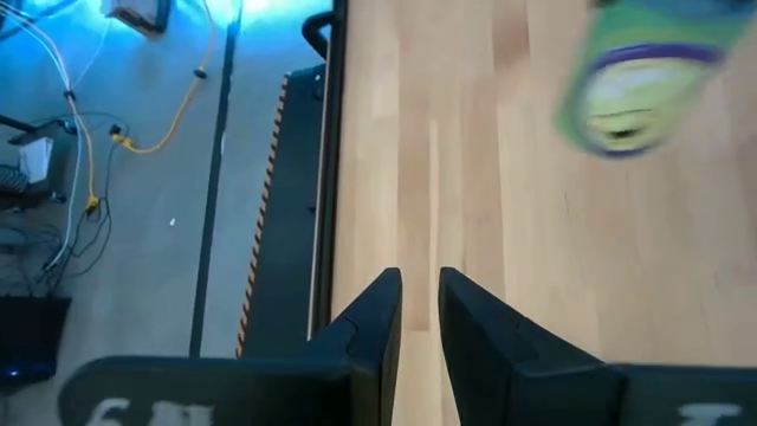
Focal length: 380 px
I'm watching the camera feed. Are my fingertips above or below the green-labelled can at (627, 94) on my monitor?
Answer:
below
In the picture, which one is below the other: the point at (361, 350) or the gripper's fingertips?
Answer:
the point at (361, 350)
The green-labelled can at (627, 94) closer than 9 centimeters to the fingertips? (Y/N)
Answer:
N
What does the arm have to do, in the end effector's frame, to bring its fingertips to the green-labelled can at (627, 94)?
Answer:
right: 11.3 centimeters, up: 4.8 centimeters and forward: 10.5 centimeters
